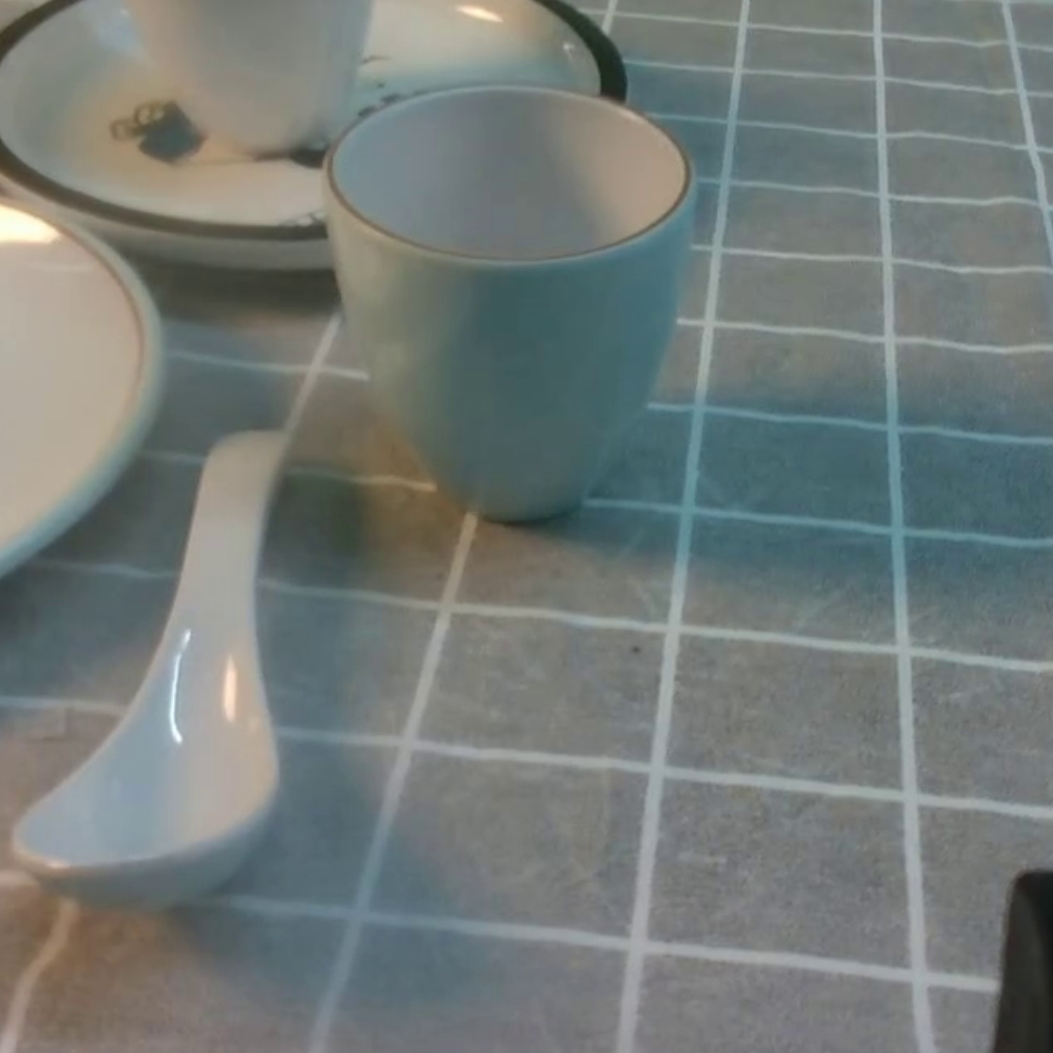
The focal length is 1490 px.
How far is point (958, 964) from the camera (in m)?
0.260
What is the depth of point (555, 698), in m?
0.299
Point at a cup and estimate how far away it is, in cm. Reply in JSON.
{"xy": [505, 186], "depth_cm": 33.4}
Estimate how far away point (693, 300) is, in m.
0.410
